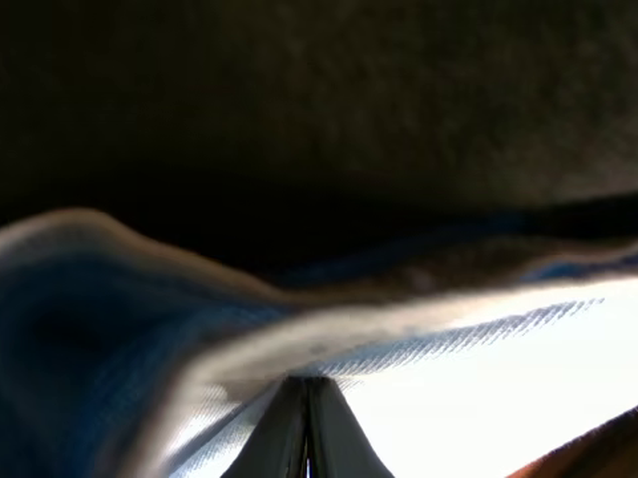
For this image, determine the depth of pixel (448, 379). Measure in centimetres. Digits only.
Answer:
10.3
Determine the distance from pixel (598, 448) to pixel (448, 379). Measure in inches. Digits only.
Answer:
2.3
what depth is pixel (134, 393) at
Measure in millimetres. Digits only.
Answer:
85
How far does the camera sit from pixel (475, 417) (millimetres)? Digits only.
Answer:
114
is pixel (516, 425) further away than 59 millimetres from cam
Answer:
yes
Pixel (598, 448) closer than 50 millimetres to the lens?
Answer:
no
